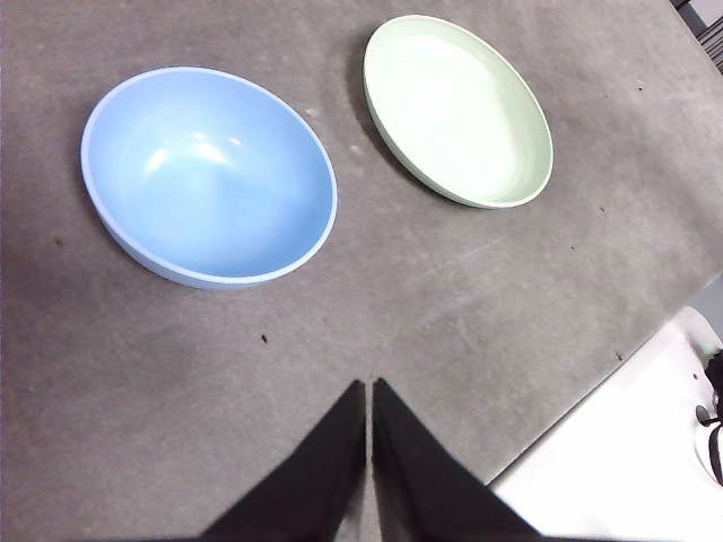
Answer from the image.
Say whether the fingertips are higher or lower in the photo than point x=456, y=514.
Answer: The fingertips are higher in the photo.
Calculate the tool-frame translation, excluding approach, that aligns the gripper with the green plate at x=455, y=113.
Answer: It's 8.0 cm right and 4.1 cm up.
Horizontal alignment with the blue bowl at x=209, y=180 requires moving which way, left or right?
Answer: I'd say left.
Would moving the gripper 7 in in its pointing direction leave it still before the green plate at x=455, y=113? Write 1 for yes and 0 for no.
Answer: 1
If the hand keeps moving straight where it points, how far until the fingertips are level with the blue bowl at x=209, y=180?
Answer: 22.3 cm ahead.
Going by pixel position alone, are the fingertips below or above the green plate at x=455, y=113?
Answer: In the picture, the fingertips are below the green plate at x=455, y=113.
